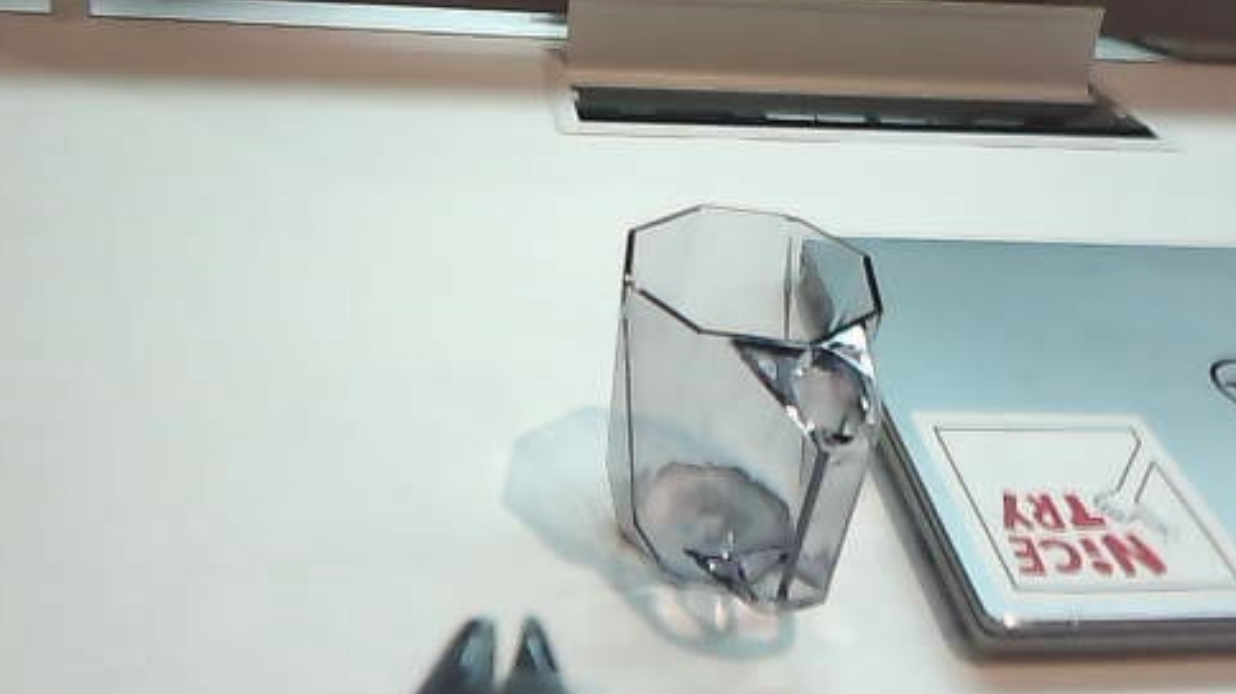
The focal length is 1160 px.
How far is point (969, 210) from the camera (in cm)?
62.8
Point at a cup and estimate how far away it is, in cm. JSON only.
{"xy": [744, 394], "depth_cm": 31.8}
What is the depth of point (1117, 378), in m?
0.461
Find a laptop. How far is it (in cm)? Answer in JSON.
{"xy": [1147, 445], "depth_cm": 42.6}
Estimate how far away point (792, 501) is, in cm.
31.7
